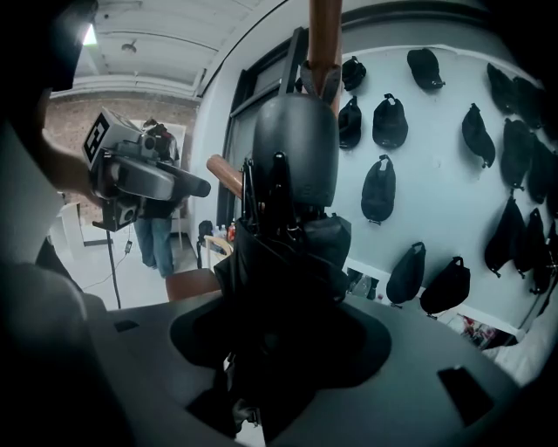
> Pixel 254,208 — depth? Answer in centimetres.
That's 8.5 cm.
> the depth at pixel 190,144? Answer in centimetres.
190.5 cm from the camera.
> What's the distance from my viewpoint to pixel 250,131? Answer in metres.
It's 1.038 m away.
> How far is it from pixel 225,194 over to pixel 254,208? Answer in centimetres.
roughly 165.1 cm
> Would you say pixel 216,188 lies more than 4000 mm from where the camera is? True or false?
false
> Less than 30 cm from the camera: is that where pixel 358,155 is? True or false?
false
